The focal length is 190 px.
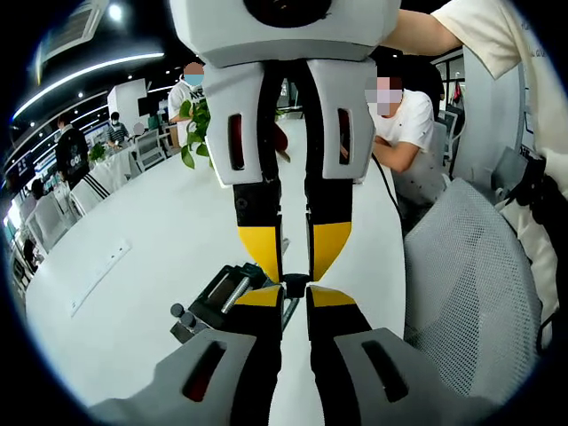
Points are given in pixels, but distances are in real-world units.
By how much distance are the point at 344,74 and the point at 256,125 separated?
0.048m

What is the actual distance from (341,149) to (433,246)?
27.7 cm

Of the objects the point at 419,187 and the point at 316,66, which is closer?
the point at 316,66

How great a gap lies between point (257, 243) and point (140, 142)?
319.1 cm

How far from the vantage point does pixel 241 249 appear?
340mm

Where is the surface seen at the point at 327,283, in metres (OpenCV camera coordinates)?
(0.057, 0.118, 0.266)

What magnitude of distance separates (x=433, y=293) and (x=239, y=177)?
0.989 ft

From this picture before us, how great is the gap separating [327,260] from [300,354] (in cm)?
16.7

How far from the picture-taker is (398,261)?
0.282 meters

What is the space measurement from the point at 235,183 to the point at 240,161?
1.1cm

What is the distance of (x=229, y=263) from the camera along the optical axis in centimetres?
31.2

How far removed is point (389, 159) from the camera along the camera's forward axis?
600 millimetres

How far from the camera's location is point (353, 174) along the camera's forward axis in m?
0.086

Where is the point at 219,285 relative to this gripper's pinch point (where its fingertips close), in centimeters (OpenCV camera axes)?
(-10.9, 5.9, 13.1)

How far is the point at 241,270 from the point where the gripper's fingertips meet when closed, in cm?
15.1

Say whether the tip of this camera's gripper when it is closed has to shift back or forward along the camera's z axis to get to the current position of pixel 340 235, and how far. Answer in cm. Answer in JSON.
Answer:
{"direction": "back", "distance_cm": 1.9}

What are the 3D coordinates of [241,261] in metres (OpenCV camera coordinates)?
(-0.086, 0.098, 0.316)

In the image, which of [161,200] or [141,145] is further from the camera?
[141,145]

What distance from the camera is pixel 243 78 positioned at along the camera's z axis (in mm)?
70

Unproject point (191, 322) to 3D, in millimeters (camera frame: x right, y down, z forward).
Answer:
(-110, 130, 158)

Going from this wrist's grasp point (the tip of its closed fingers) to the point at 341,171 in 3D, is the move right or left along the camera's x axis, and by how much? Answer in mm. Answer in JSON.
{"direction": "right", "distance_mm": 20}

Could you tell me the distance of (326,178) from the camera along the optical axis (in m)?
0.088

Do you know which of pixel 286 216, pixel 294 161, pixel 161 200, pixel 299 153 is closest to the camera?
pixel 286 216

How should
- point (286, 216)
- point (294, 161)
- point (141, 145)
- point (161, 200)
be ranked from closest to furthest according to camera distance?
1. point (286, 216)
2. point (161, 200)
3. point (294, 161)
4. point (141, 145)

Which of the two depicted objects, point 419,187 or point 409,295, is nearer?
point 409,295

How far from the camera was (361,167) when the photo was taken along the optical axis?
0.279 ft

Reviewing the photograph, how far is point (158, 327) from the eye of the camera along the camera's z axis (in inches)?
7.57
